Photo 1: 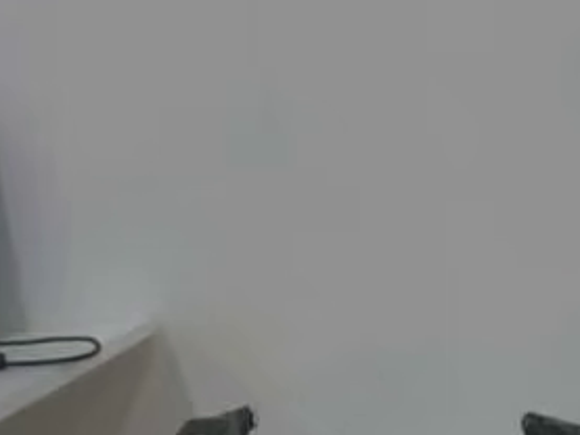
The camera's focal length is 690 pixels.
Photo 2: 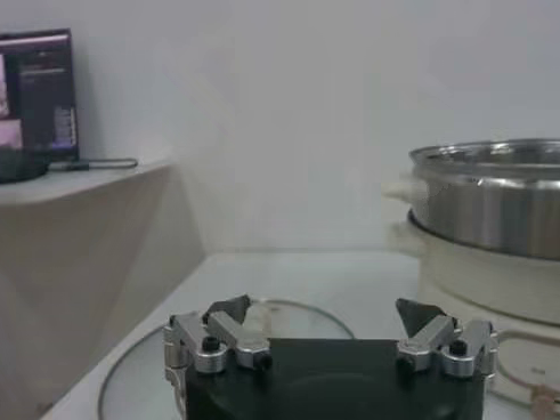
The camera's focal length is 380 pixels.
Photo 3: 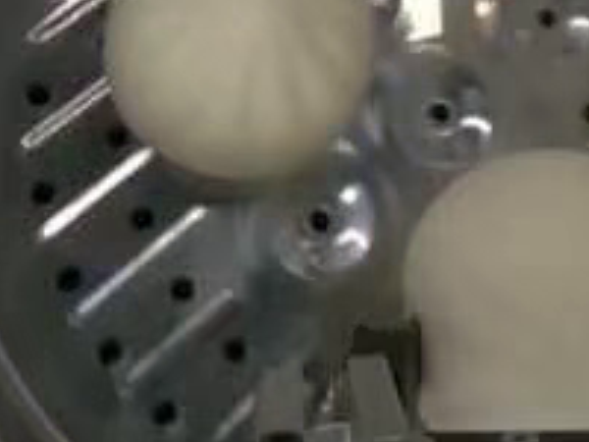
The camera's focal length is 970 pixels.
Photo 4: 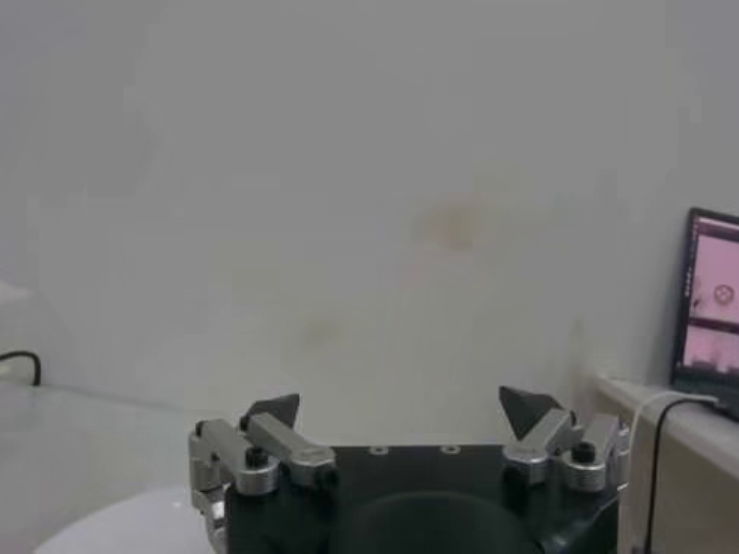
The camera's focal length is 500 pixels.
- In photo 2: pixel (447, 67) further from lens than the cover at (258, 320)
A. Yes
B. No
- A
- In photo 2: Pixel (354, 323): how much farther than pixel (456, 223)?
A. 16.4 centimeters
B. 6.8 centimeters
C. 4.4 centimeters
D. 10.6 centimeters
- A
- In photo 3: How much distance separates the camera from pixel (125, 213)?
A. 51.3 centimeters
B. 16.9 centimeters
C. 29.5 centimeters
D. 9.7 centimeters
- C
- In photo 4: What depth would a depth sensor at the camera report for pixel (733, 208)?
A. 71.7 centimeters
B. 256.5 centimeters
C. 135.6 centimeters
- A
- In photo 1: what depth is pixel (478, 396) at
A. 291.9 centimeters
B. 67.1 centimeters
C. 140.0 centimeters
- B
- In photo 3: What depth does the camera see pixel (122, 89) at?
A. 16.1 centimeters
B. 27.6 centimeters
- B
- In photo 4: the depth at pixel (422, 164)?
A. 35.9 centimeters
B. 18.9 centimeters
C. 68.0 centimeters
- C
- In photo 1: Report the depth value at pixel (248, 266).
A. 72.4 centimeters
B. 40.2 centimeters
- A
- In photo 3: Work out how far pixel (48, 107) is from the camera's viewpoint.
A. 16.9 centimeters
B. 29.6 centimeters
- B
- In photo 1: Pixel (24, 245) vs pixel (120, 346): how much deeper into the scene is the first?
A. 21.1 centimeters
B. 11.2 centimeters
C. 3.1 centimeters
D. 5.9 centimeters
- B
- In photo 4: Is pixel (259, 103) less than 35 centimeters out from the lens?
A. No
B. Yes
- A
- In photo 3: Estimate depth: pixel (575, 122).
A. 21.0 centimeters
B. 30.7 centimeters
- B
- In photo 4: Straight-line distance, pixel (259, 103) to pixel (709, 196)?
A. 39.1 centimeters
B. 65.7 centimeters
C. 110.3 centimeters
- B
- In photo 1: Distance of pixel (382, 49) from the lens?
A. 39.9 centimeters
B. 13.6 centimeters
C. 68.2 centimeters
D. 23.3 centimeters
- C
